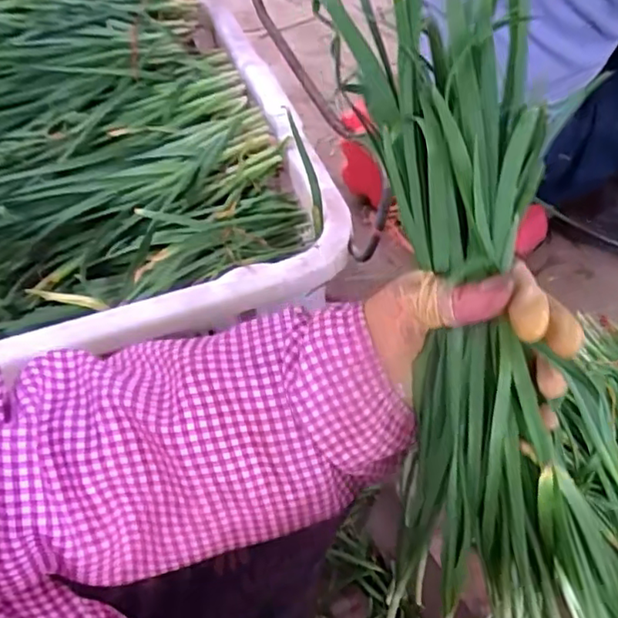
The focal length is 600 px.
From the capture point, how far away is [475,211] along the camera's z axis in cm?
29.0

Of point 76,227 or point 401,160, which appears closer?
point 401,160

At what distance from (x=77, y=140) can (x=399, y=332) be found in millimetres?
443

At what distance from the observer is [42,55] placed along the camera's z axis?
651 mm

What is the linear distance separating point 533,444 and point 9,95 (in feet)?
1.92

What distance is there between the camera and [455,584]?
32.1 cm

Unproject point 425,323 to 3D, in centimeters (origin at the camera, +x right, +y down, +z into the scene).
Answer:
(6.1, 0.8, 30.5)

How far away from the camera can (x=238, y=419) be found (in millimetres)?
324

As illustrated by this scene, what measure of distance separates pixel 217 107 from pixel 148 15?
109 millimetres

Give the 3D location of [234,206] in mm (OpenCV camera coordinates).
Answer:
(-62, -86, 574)

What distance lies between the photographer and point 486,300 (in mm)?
284

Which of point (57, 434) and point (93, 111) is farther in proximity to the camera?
point (93, 111)

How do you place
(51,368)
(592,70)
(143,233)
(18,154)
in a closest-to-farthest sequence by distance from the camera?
(51,368) < (143,233) < (18,154) < (592,70)

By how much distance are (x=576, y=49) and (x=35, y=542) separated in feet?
2.41

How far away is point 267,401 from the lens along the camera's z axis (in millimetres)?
322

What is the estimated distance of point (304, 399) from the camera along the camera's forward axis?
31.3 centimetres

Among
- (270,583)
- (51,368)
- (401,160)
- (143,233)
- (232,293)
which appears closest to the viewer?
(401,160)

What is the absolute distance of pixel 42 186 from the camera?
1.979ft

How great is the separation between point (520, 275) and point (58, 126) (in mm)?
499

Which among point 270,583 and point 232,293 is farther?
point 232,293

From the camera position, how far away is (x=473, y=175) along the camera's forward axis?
282 mm

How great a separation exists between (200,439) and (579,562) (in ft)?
0.70

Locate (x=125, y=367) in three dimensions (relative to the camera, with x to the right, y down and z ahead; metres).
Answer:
(-0.104, 0.036, 0.367)
